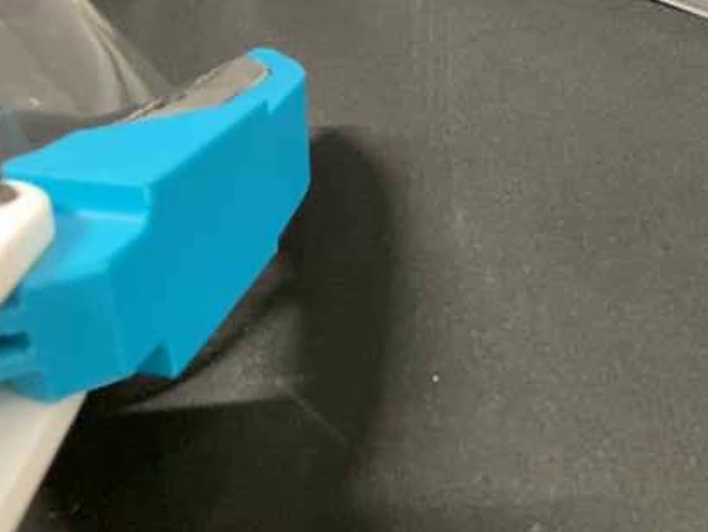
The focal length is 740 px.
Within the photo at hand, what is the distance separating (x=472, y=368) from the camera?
157 mm

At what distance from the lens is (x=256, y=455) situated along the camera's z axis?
6.18 inches

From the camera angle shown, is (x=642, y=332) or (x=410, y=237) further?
(x=410, y=237)

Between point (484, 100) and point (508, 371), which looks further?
point (484, 100)

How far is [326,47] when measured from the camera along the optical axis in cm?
23.8

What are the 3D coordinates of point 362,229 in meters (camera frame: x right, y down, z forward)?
(0.002, -0.009, 0.188)

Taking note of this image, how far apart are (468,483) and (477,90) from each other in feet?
0.37

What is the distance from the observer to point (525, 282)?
16.7 centimetres

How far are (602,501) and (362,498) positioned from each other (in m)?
0.04

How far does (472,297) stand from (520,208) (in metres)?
0.03

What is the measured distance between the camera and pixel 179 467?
160 millimetres

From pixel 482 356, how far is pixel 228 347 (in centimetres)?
5.9

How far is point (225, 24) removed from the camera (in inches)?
10.10

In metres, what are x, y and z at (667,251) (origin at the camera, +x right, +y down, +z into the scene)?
(0.070, -0.003, 0.163)

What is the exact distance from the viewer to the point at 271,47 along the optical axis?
0.24m

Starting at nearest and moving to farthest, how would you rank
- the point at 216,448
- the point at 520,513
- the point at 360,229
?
the point at 520,513 < the point at 216,448 < the point at 360,229

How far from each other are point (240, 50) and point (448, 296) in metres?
0.12

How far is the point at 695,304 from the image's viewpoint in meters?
0.15

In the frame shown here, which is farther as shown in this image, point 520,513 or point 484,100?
point 484,100

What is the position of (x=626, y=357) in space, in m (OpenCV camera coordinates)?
(0.055, 0.019, 0.151)

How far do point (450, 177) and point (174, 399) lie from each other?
0.09 m

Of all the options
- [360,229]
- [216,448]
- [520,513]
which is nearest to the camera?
[520,513]

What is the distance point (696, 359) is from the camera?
147mm
